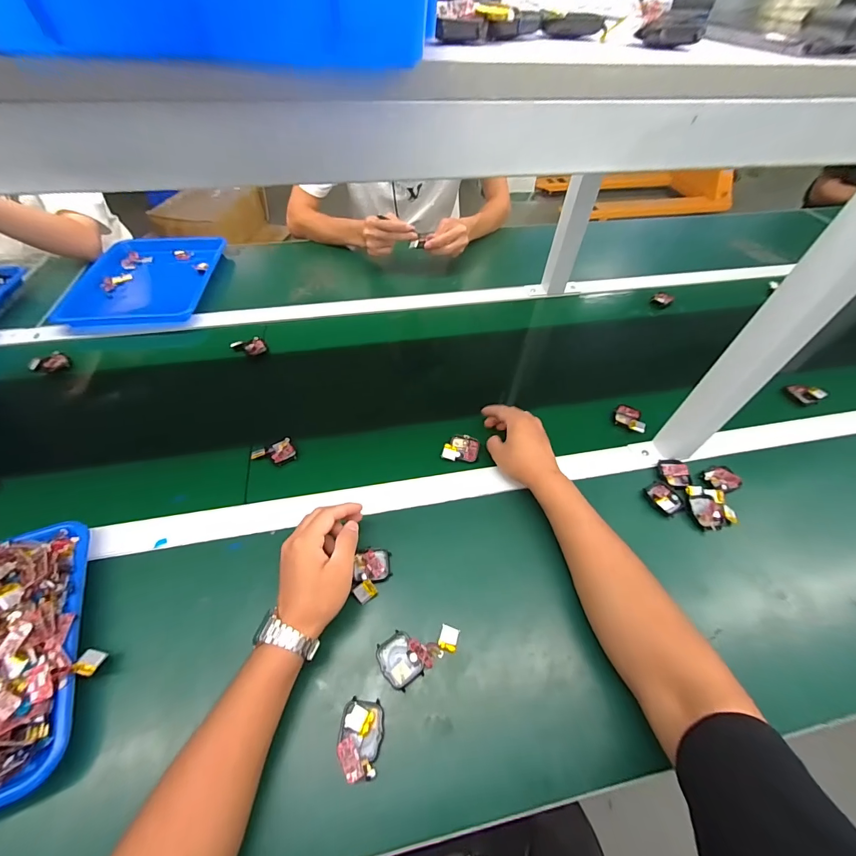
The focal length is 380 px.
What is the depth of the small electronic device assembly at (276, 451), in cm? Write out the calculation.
Edge pixels: (250, 460), (293, 443)
True span ≈ 6.5 cm
Span in pixels = sqrt((293 - 250)^2 + (460 - 443)^2) = 46 px
Distance = focal length * true span / span in pixels = 380 * 6.5 / 46 = 53.7 cm
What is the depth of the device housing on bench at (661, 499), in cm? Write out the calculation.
Edge pixels: (652, 483), (676, 513)
True span ≈ 5.1 cm
Span in pixels = sqrt((676 - 652)^2 + (513 - 483)^2) = 38 px
Distance = focal length * true span / span in pixels = 380 * 5.1 / 38 = 51.0 cm
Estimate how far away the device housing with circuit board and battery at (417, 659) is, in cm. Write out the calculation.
Edge pixels: (385, 679), (457, 629)
True span ≈ 9.1 cm
Span in pixels = sqrt((457 - 385)^2 + (679 - 629)^2) = 88 px
Distance = focal length * true span / span in pixels = 380 * 9.1 / 88 = 39.3 cm
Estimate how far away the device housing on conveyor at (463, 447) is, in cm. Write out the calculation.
Edge pixels: (442, 449), (479, 449)
True span ≈ 5.4 cm
Span in pixels = 479 - 442 = 37 px
Distance = focal length * true span / span in pixels = 380 * 5.4 / 37 = 55.5 cm
